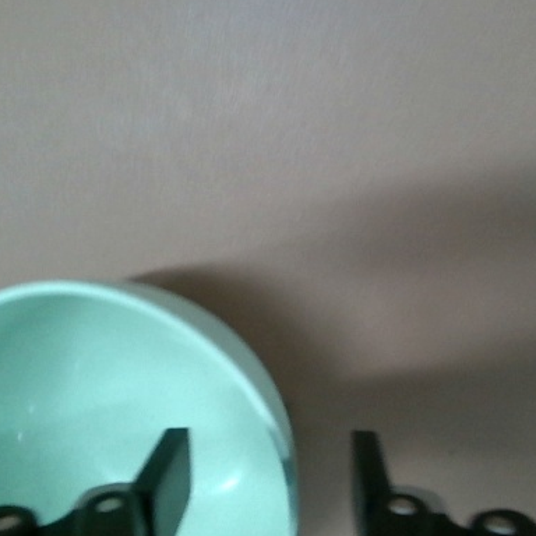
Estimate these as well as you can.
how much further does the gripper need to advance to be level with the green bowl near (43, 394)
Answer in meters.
Roughly 0.048 m.
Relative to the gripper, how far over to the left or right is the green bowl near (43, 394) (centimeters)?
9.2 cm left or so.
